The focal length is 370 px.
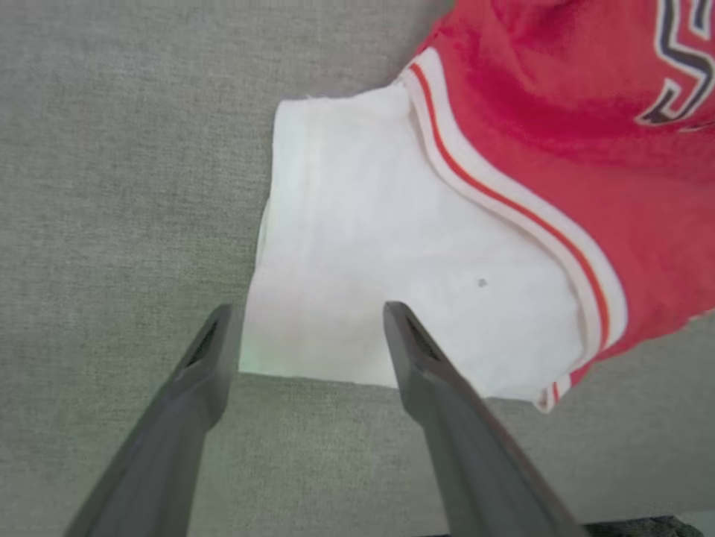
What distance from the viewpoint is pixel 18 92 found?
0.121 m

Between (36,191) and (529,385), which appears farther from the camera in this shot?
(529,385)

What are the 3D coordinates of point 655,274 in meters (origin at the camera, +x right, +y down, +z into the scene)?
(0.126, 0.002, 0.165)

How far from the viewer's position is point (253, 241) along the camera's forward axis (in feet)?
0.466

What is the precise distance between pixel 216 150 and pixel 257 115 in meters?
0.022

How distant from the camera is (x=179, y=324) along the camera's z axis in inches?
5.30

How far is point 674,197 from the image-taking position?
174mm

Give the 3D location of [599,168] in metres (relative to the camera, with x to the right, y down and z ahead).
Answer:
(0.105, -0.043, 0.168)

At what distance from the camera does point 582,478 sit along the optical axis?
6.98 inches

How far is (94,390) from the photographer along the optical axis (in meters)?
0.125

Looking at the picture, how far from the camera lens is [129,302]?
0.129m

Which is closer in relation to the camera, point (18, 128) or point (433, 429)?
point (433, 429)

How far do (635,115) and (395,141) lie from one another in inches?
4.02

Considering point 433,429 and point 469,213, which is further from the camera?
point 469,213

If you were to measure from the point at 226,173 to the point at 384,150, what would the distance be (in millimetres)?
63

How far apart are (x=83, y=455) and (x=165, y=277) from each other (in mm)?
73

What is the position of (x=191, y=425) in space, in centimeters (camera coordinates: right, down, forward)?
(-3.2, 3.1, 6.8)

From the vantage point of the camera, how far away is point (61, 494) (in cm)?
12.2

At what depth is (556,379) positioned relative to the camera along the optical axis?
0.538 feet

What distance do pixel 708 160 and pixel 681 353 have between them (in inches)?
3.61

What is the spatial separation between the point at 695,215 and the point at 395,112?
5.67 inches
